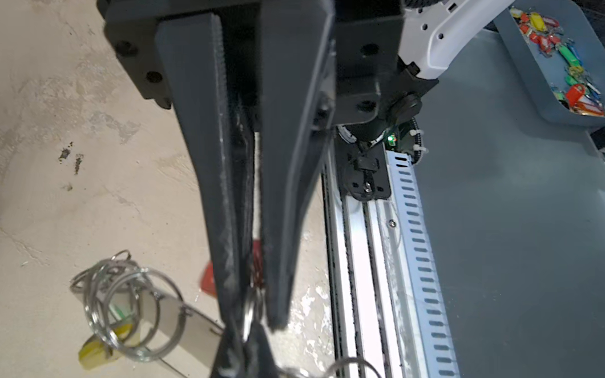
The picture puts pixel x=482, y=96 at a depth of 71 centimetres.
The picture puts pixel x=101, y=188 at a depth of 39 centimetres.
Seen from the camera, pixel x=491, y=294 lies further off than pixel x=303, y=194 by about 43 centimetres.
